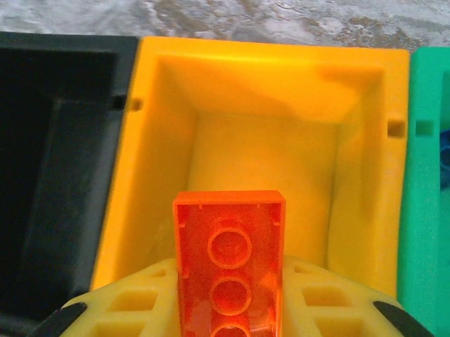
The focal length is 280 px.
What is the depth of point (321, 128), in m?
0.186
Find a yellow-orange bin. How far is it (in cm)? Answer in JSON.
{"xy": [304, 122], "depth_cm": 18.8}
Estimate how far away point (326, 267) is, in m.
0.167
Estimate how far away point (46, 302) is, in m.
0.193
